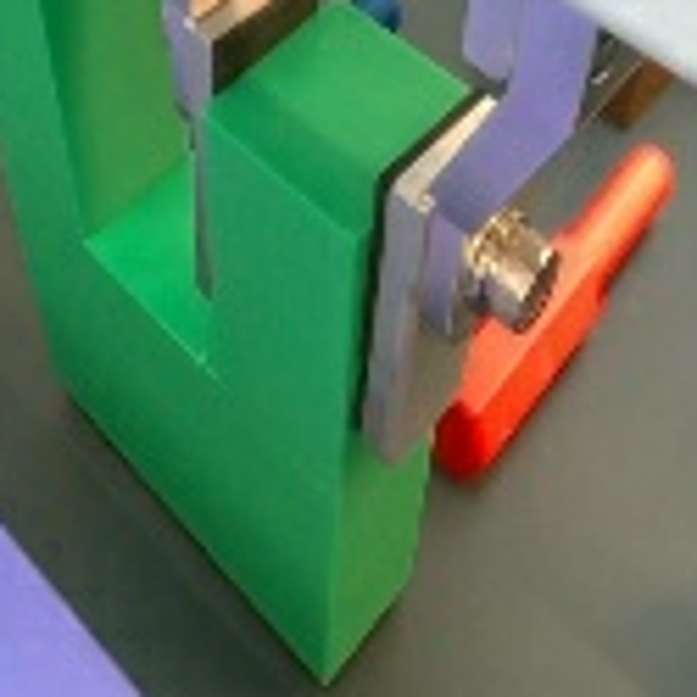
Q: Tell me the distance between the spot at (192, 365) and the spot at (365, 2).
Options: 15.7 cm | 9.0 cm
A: 15.7 cm
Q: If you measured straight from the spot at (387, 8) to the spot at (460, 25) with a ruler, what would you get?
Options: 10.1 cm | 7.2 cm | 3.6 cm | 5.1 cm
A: 3.6 cm
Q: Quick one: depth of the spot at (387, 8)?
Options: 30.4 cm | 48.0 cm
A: 30.4 cm
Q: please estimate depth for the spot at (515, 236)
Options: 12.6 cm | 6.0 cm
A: 12.6 cm
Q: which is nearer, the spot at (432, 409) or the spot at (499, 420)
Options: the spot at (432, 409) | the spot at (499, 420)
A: the spot at (432, 409)
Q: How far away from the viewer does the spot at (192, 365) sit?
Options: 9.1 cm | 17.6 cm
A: 17.6 cm
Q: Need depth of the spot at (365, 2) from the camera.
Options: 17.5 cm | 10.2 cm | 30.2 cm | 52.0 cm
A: 30.2 cm
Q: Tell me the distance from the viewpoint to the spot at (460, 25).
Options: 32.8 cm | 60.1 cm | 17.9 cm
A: 32.8 cm
